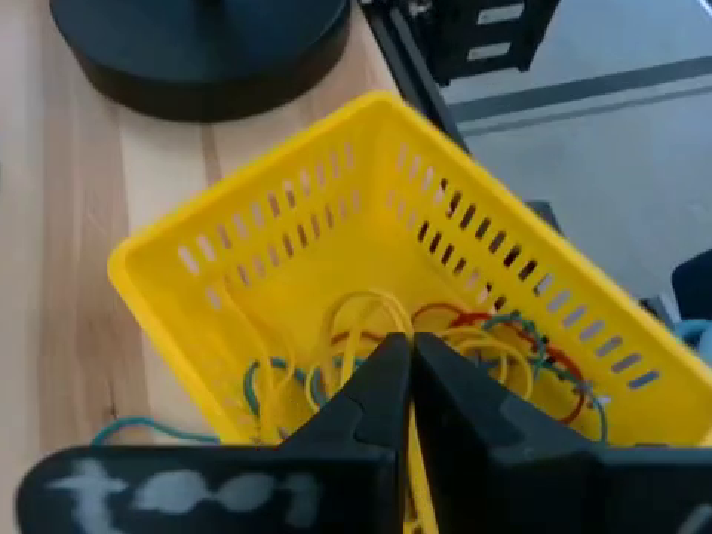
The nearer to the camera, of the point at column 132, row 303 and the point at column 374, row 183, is the point at column 132, row 303.
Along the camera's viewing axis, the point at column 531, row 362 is 171 mm out.
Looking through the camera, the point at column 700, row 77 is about 1396 mm away.
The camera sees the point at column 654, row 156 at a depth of 1254 mm.
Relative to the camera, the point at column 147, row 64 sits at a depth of 226 mm.
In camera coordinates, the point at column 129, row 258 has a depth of 142 mm.
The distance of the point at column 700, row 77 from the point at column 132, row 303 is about 1766 mm.
